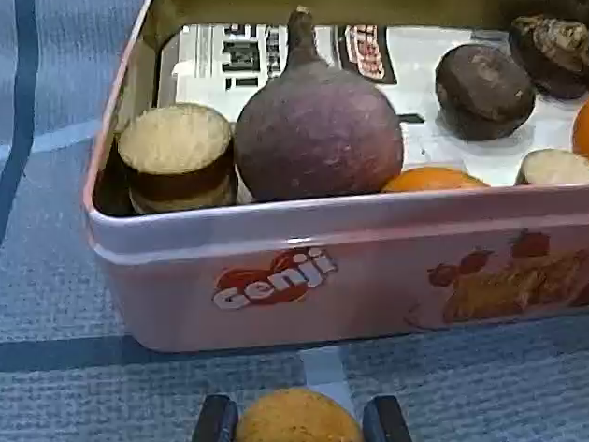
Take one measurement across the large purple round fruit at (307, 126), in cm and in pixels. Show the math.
True span: about 4.5 cm
Edge pixels: (243, 185), (363, 76)
Span in the image = sqrt((363 - 243)^2 + (185 - 76)^2) = 162 px
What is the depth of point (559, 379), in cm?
14.4
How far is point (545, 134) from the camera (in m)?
0.214
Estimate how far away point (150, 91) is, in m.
0.209
